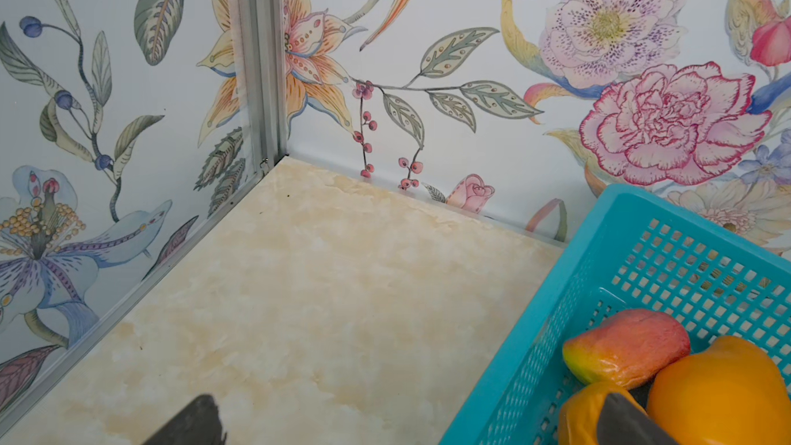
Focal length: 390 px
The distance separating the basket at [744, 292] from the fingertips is thirty-eight centimetres.
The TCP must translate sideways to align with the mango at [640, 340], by nineteen centimetres right.
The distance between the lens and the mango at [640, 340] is thirty-one centimetres.
